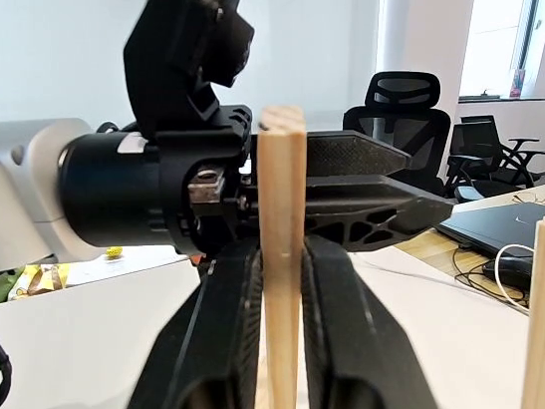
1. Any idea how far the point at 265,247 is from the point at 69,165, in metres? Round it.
approx. 0.08 metres
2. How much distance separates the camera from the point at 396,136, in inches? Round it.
approx. 60 inches
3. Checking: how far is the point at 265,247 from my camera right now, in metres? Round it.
approx. 0.09 metres
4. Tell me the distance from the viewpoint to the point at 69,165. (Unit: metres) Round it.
approx. 0.12 metres
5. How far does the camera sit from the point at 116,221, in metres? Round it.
approx. 0.12 metres
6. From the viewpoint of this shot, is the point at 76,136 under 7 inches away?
yes
